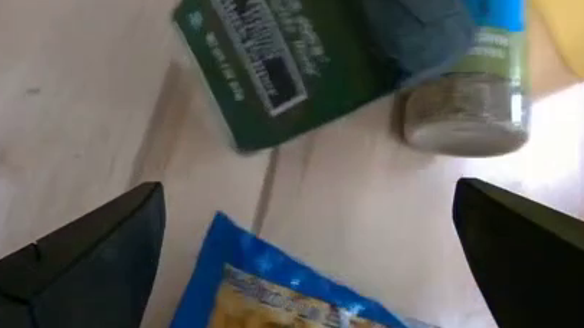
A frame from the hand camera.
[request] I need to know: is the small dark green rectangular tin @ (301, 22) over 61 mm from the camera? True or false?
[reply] True.
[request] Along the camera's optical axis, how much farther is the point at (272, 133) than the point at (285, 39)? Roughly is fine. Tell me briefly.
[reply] About 28 mm.
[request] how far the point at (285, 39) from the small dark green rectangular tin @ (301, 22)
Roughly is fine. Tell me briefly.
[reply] It comes to 9 mm.
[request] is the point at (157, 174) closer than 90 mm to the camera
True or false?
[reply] False.
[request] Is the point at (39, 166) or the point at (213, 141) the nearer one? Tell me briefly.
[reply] The point at (39, 166) is nearer.
